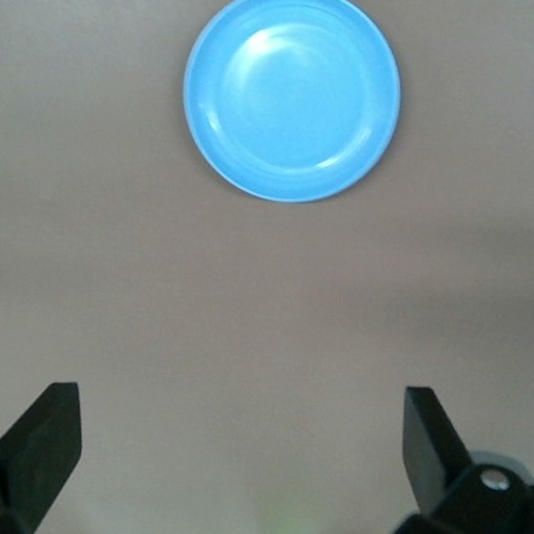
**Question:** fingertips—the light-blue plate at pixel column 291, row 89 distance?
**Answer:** 40.0 centimeters

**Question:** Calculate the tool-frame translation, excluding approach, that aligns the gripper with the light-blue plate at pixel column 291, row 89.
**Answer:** 2.1 centimeters right, then 12.0 centimeters up

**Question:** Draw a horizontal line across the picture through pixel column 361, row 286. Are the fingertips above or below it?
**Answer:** below

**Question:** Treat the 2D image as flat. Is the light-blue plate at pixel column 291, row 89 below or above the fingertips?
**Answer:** above

